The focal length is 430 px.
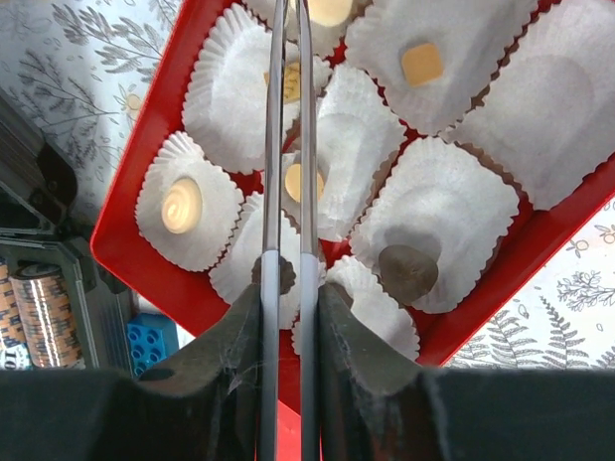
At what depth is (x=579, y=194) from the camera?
198mm

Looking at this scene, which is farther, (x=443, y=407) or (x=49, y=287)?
(x=49, y=287)

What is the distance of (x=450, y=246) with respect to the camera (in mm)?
245

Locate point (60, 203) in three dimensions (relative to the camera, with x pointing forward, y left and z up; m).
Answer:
(0.262, 0.155, 0.017)

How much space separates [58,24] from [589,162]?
33.2cm

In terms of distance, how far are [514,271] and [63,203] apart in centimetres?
26.2

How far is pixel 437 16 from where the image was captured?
215mm

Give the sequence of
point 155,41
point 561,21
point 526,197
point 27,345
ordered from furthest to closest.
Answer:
point 27,345 → point 155,41 → point 526,197 → point 561,21

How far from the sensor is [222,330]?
0.320ft

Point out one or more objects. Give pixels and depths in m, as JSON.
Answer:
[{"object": "red tray", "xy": [120, 234], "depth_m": 0.272}]

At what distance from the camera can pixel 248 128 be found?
0.27m

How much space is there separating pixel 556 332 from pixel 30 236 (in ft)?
1.12

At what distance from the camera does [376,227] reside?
25.6 cm

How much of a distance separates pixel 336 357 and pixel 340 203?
178 mm

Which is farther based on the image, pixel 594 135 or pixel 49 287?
pixel 49 287

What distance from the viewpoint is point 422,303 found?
0.25m

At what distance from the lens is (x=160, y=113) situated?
0.23 meters

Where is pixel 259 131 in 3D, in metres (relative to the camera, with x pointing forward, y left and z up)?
(0.264, 0.030, 0.061)
